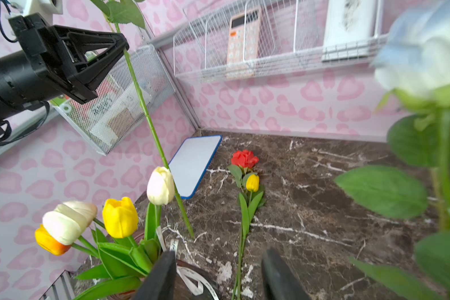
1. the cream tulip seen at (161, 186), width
3.4 centimetres.
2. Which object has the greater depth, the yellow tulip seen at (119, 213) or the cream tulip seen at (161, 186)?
The cream tulip.
